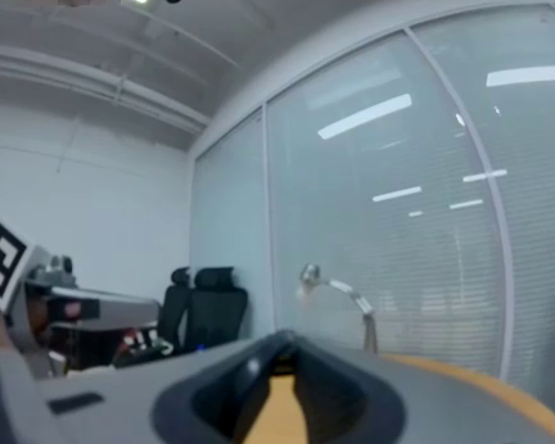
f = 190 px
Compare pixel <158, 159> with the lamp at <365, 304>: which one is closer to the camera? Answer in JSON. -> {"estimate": "lamp at <365, 304>"}
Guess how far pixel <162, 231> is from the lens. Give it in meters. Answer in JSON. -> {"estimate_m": 1.82}
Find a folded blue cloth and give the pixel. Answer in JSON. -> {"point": null}
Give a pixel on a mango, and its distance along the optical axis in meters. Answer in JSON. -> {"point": null, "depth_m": null}
